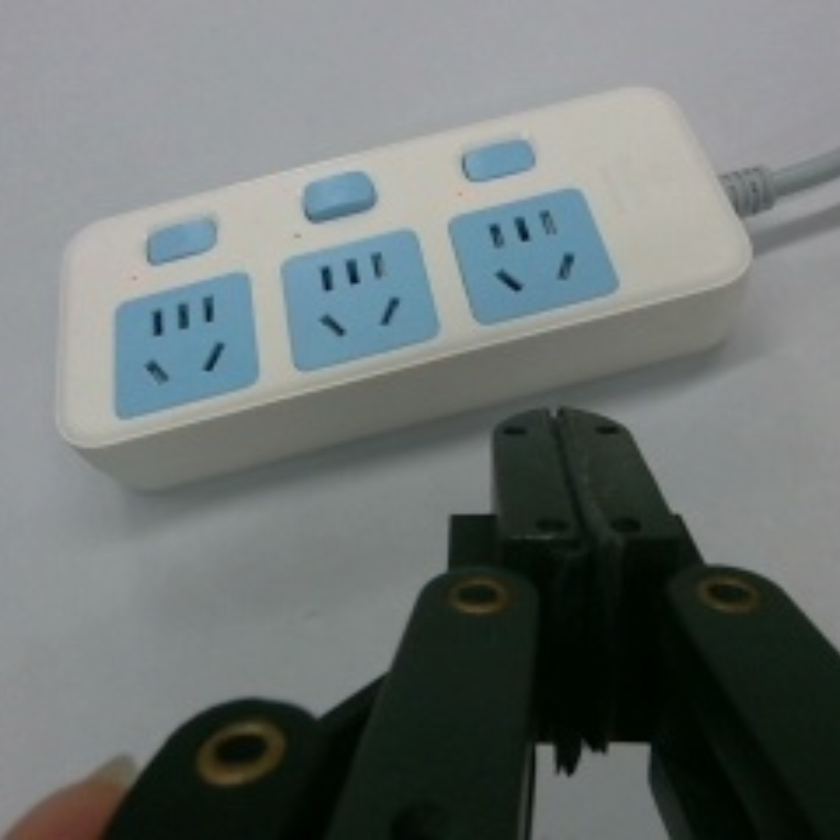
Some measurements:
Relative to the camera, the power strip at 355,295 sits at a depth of 7.1 in.
